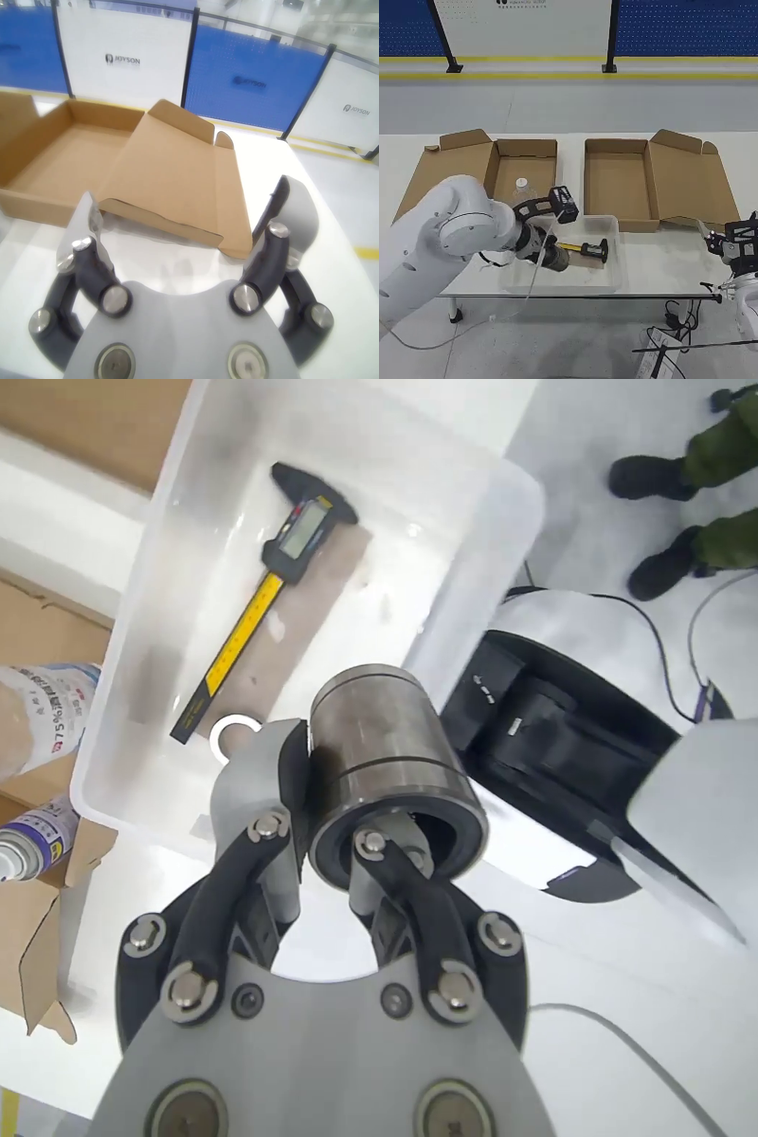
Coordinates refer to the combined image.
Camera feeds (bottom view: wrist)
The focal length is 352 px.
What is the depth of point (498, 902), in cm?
118.2
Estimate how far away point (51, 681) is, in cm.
21.6
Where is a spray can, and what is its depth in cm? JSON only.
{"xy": [29, 846], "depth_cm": 24.1}
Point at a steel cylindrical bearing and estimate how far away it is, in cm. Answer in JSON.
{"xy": [390, 759], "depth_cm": 11.2}
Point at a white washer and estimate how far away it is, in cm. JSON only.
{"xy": [231, 729], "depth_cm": 31.1}
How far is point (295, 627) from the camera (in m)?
0.290
